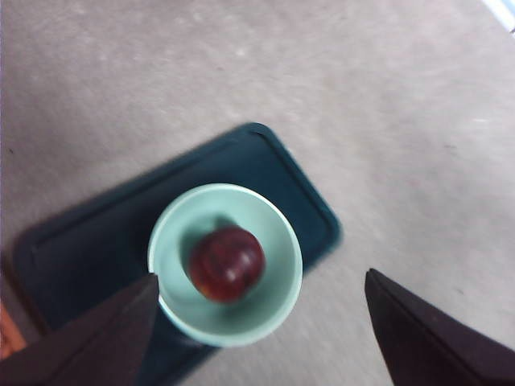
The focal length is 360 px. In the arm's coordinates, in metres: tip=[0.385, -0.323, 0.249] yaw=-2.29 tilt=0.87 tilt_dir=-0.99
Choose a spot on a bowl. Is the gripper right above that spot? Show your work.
Bowl: pixel (179, 291)
Where the gripper would land: (196, 334)
Error right in the image ≈ -0.012 m
Error up in the image ≈ 0.039 m
Image right, in the arm's axes = (cos(yaw), sin(yaw)) = (cos(-2.29), sin(-2.29)) = (-0.659, -0.752)
Image up, in the arm's axes = (-sin(yaw), cos(yaw)) = (0.752, -0.659)
Move = error right × image right + error up × image up = -0.012 × (-0.659, -0.752) + 0.039 × (0.752, -0.659) = (0.037, -0.017) m
Goal = tip + move = (0.385, -0.323) + (0.037, -0.017) = (0.422, -0.340) m
Length of the move = √(0.037² + (-0.017)²) = 0.041 m
Lined up (within 0.02 m)? 0.041 ≥ 0.02, so no
